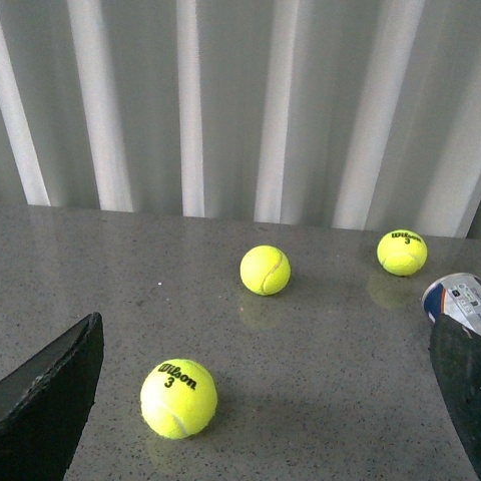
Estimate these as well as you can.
Q1. In the wrist-mounted camera's picture, how far above or below the tool's aim does the ball @ x=178, y=398 appear? Roughly is fine.
A1. About 204 millimetres down.

Q2. how far is the ball @ x=178, y=398 off the gripper centerline, left or right? Roughly is fine.
A2. That's 49 millimetres left.

Q3. Guess how far the ball @ x=178, y=398 is from the lens. Roughly is fine.
A3. Depth: 330 millimetres.

